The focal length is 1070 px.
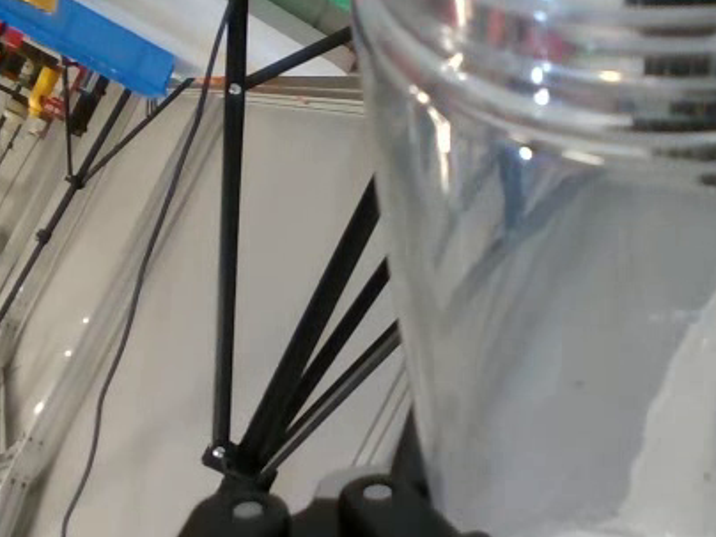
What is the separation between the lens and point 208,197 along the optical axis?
2.849 m

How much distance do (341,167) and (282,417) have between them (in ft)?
3.199

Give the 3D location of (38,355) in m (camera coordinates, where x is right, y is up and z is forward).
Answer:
(-1.230, -0.334, 4.199)

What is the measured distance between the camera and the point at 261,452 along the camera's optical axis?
88.2 centimetres

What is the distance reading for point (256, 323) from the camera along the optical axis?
1904 millimetres

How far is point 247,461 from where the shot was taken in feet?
2.888

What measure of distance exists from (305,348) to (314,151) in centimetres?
111.2

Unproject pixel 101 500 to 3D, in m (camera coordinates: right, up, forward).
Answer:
(-0.633, -0.576, 2.700)

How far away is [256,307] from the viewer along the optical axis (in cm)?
192.9

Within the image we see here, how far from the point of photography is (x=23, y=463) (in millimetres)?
3390

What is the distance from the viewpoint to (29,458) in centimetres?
338.8

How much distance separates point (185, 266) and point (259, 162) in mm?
669

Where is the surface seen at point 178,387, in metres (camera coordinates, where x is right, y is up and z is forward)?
(-0.414, -0.274, 2.492)

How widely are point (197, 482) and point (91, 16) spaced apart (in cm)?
90.8

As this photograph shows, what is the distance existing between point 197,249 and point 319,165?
92.9 centimetres

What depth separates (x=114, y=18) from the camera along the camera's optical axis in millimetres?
1888

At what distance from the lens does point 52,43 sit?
1963 millimetres

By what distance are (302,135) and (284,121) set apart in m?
0.143
